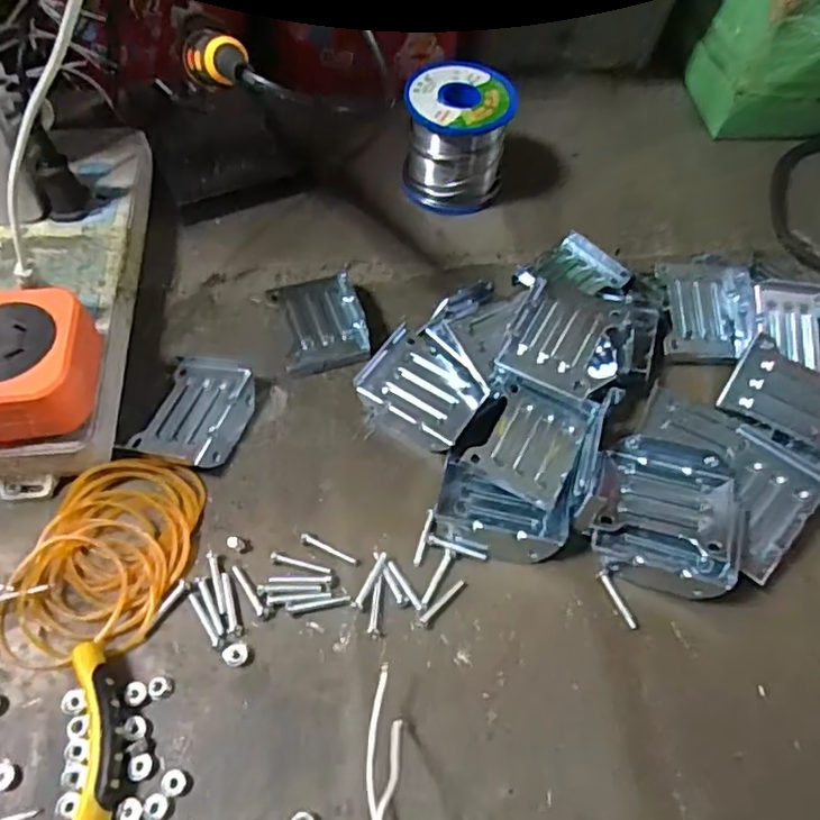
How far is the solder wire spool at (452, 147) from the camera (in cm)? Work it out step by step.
Edges: (457, 61), (457, 215)
True size: about 9.8 cm
Size in pixels = 215 - 61 = 154 px
Focal length: about 670 px
Depth = focal length * true size / size in pixels = 670 * 9.8 / 154 = 42.6 cm
